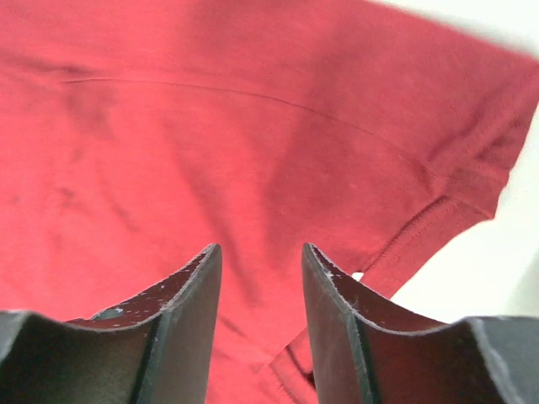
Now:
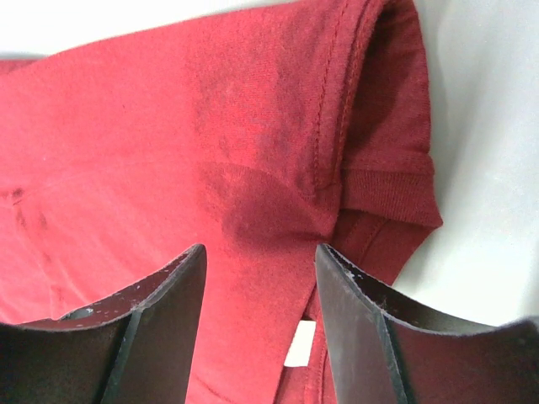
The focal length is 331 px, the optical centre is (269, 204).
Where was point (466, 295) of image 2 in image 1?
[537, 204]
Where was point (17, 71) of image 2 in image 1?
out of view
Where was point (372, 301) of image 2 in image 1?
on the gripper
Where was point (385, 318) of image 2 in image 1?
on the gripper
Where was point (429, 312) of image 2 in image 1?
on the gripper
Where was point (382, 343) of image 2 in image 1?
on the gripper
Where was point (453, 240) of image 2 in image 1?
out of view
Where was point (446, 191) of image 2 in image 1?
out of view
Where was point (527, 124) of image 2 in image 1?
out of view
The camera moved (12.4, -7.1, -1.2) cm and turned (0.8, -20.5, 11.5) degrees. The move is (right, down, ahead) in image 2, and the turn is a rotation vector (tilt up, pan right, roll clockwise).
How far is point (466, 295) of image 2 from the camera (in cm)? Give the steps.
In image 1: (537, 204)
Lens distortion: small
With the camera's turn undone = (537, 204) rotated by (-0.8, 20.5, -11.5) degrees = (820, 112)
Shift in x = 820 − 466 = 354 px
Pixels from centre = 820 − 269 = 551 px
Depth = (focal length × move right − pixels from centre × move ahead) / shift = (331 × 12.4 − 551 × (-1.2)) / 354 = (4104.4 − (-661.2)) / 354 = 4765.6 / 354 = 13.5 cm
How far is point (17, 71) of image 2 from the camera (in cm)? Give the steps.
In image 1: out of view, so can't triangulate
Depth by eye ≈ 18.7 cm
